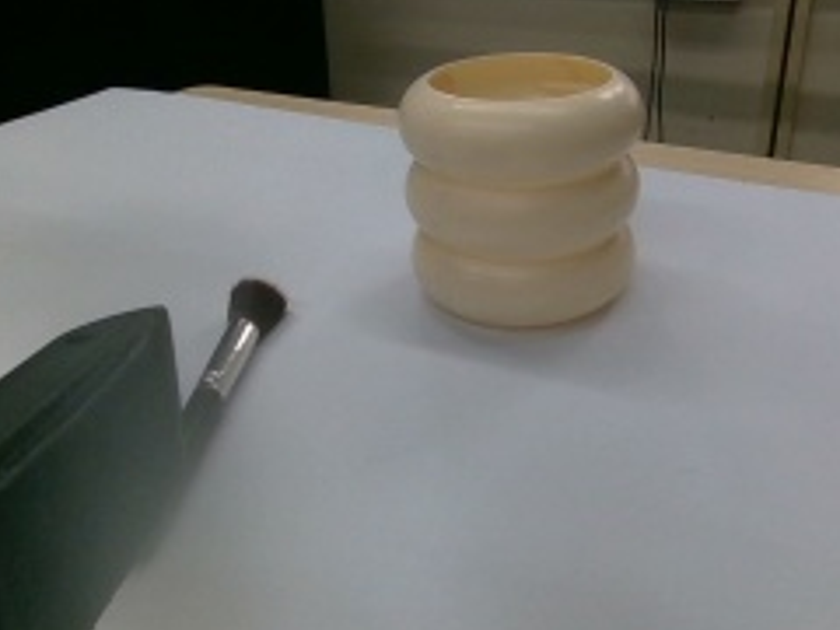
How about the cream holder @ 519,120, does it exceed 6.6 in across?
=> no
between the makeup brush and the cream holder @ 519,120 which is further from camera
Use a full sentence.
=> Seen from the camera, of the makeup brush and the cream holder @ 519,120 the further one is the makeup brush.
